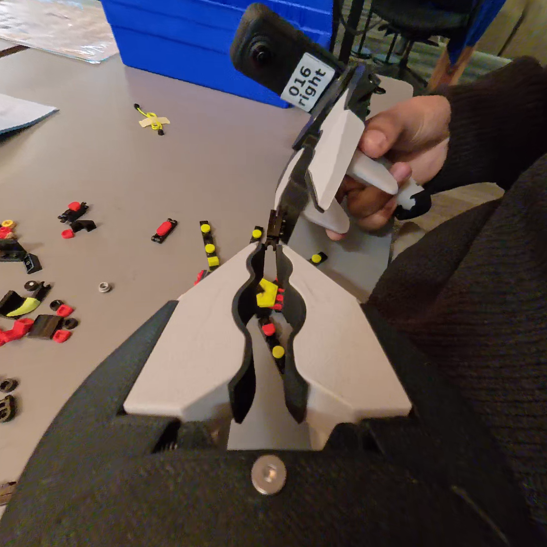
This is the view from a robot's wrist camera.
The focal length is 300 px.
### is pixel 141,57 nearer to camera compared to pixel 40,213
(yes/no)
no

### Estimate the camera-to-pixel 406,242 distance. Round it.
about 12 inches

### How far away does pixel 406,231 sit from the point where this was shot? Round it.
about 12 inches

